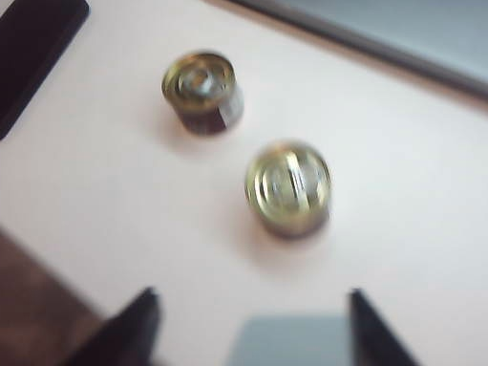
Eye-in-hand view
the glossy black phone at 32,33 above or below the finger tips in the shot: Above
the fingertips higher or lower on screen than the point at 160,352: Higher
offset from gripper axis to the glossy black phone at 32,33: Left by 9.8 inches and down by 2.1 inches
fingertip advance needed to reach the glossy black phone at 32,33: 13.2 inches
